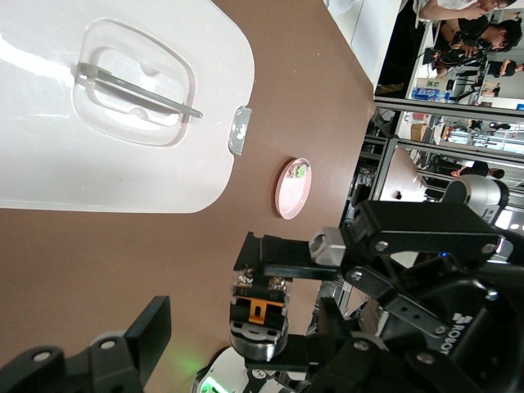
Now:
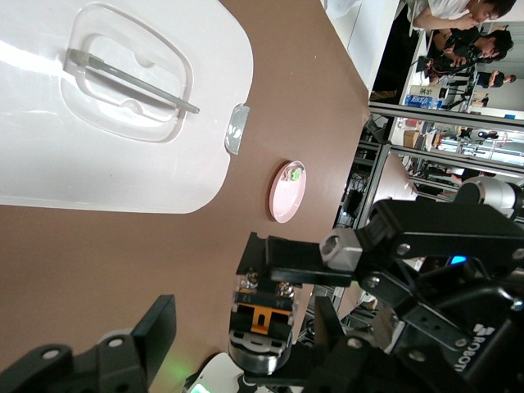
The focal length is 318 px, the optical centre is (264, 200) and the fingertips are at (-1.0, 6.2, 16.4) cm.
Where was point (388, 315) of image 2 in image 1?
[375, 306]
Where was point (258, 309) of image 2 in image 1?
[254, 302]
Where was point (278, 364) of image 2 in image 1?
[276, 351]
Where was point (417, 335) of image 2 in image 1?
[400, 323]
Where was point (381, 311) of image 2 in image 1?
[369, 303]
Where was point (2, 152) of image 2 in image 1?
[21, 161]
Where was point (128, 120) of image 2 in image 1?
[135, 126]
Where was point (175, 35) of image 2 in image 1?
[178, 44]
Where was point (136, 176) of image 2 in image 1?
[144, 178]
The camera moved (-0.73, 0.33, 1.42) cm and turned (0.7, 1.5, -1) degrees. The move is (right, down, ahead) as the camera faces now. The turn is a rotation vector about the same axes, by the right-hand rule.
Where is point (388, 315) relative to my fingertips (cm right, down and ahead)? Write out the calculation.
Match in image 1: (375, 306)
Lens distortion: small
With the camera's turn undone = (375, 306) rotated by (-0.7, -1.5, 1) degrees = (364, 311)
Disparity in x = 364 - 388 = -24 px
Pixels from centre = 364 - 264 = 100 px
Depth = (focal length · move right - pixels from centre · move ahead) / disparity = (318 · (-0.73) - 100 · 1.42) / (-24) = (-232.14 - 142) / (-24) = -374.14 / (-24) = 15.6 cm
Right of the camera = (x - centre x) · depth / focal length = (388 - 264) · 15.6 / 318 = 6.1 cm
Down from the camera = (y - centre y) · depth / focal length = (315 - 200) · 15.6 / 318 = 5.6 cm
From the fingertips = (right, down, depth) - fingertips = (6.1, 5.6, 15.6) - (-1.0, 6.2, 16.4) = (7.1, -0.6, -0.8) cm
Would closing now pinch that exact spot? no
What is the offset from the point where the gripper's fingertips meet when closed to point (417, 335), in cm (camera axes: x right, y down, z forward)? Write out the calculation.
Match in image 1: (400, 323)
Lens distortion: small
With the camera's turn undone = (400, 323) rotated by (-0.7, -1.5, 1) degrees = (389, 328)
Disparity in x = 389 - 417 = -28 px
Pixels from centre = 389 - 264 = 125 px
Depth = (focal length · move right - pixels from centre · move ahead) / disparity = (318 · (-0.73) - 125 · 1.42) / (-28) = (-232.14 - 177.5) / (-28) = -409.64 / (-28) = 14.6 cm
Right of the camera = (x - centre x) · depth / focal length = (417 - 264) · 14.6 / 318 = 7.0 cm
Down from the camera = (y - centre y) · depth / focal length = (335 - 200) · 14.6 / 318 = 6.2 cm
From the fingertips = (right, down, depth) - fingertips = (7.0, 6.2, 14.6) - (-1.0, 6.2, 16.4) = (8.0, 0.0, -1.8) cm
Would closing now pinch that exact spot? no
